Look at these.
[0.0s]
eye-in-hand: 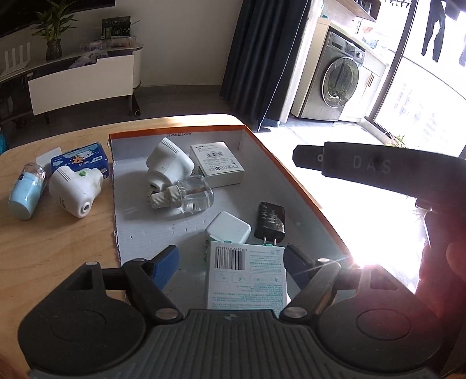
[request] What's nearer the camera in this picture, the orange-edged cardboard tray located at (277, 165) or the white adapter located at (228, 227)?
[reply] white adapter
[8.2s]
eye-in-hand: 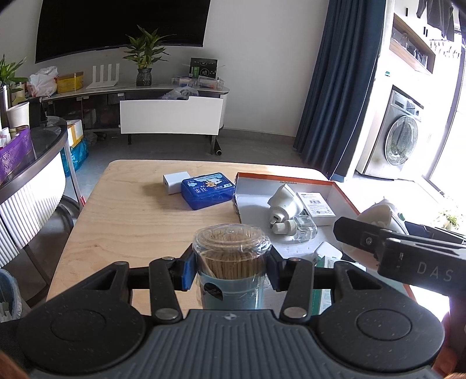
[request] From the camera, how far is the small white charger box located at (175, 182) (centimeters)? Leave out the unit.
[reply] 39
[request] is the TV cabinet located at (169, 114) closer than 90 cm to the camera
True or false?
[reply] False
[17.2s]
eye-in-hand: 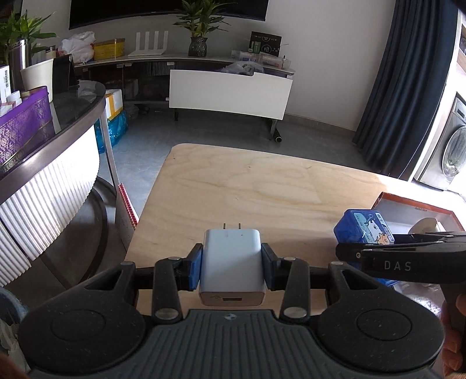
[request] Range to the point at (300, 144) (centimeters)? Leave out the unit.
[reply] 128
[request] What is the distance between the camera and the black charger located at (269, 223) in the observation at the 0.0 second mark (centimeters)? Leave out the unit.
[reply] 25
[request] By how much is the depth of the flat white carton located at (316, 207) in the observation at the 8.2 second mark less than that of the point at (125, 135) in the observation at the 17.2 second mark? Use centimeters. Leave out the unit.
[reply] 71
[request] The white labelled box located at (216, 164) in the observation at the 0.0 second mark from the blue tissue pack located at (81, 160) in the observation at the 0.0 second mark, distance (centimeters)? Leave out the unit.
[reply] 19
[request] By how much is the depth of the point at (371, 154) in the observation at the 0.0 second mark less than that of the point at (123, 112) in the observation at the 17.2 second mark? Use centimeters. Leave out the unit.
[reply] 97
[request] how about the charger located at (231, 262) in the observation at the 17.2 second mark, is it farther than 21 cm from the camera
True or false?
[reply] False
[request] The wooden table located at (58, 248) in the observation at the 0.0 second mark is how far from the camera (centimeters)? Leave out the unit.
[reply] 18
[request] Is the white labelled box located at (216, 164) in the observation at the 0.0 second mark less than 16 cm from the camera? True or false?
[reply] False
